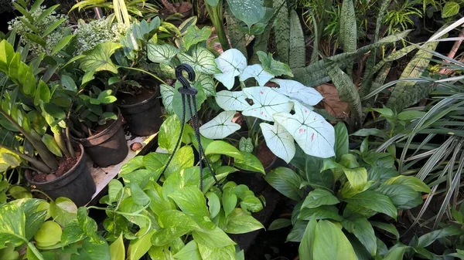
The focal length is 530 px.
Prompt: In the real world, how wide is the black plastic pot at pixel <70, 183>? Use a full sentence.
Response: The black plastic pot at pixel <70, 183> is roughly 0.6 ft across.

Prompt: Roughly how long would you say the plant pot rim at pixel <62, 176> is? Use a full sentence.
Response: The overall length of the plant pot rim at pixel <62, 176> works out to 0.6 ft.

